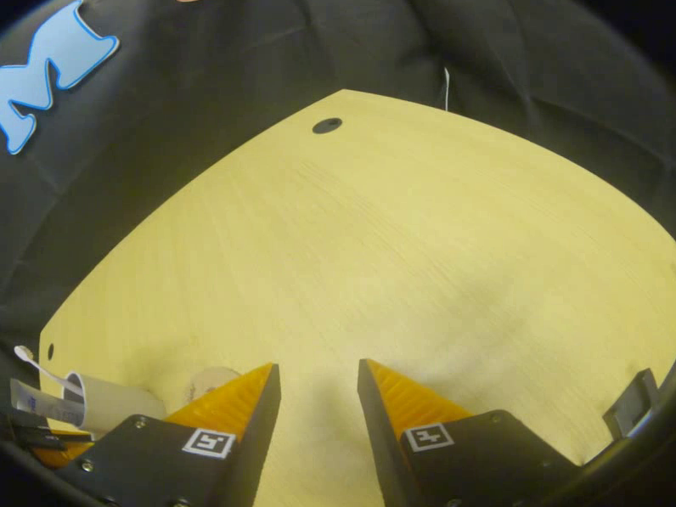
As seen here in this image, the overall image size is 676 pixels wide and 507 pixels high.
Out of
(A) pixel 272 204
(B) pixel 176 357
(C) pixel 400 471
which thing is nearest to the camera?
(C) pixel 400 471

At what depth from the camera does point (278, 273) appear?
0.273 meters

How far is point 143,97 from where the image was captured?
330mm

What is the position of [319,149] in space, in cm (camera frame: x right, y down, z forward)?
(-2.3, -17.7, 39.4)

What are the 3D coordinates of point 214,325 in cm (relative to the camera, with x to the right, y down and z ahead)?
(-12.6, 8.4, 26.0)

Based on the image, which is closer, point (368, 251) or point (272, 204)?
point (368, 251)

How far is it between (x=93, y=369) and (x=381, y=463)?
1.541 feet

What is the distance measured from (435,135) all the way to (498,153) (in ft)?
0.303

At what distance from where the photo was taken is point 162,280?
33.9cm

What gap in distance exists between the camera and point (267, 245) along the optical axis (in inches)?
11.98

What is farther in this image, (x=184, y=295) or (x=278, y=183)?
(x=278, y=183)

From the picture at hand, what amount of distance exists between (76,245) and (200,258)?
1.395 feet

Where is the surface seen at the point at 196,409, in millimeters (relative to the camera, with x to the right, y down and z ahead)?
(-55, 71, 85)

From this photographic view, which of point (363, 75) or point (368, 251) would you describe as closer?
point (368, 251)

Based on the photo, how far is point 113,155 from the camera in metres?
0.371

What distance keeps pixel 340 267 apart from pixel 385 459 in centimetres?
19.4

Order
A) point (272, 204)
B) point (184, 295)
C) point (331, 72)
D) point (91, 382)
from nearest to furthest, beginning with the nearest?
point (91, 382)
point (184, 295)
point (272, 204)
point (331, 72)

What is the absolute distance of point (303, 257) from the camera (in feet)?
0.903

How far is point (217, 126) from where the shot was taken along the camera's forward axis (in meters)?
0.461

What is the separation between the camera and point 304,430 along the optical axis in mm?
167

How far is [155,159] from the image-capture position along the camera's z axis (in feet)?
1.414

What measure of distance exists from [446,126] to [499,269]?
0.253 metres

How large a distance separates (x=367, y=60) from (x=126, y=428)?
2.285 ft
